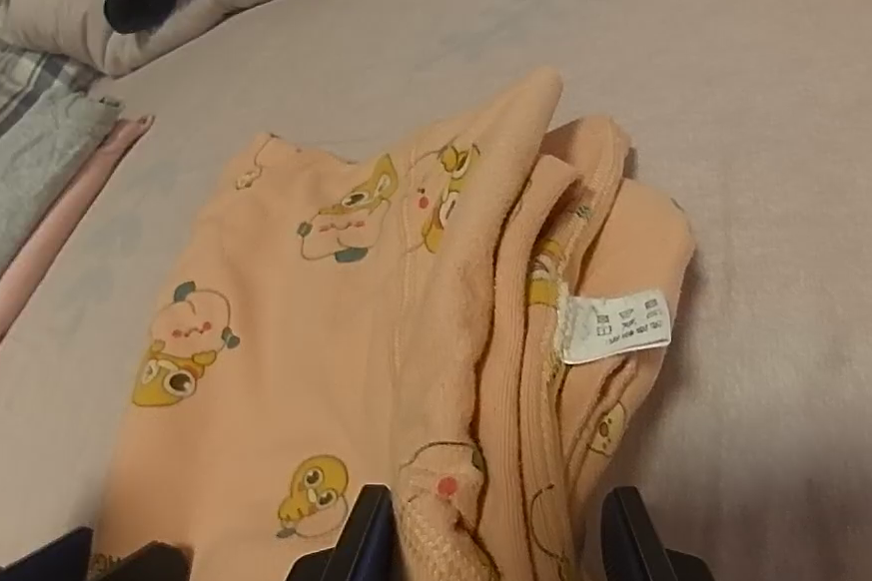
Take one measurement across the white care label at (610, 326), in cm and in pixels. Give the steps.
Actual size ≈ 2.3 cm
Edge pixels: (556, 330), (671, 323)
Size in pixels = √((671 - 556)² + (330 - 323)²) = 115 px
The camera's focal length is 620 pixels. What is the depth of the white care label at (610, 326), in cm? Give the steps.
Depth = focal length · actual size / size in pixels = 620 · 2.3 / 115 = 12.4 cm
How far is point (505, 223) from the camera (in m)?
0.131
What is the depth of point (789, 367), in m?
0.142
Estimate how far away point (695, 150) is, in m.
0.190
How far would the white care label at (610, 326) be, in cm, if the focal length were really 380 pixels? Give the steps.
Depth = focal length · actual size / size in pixels = 380 · 2.3 / 115 = 7.6 cm
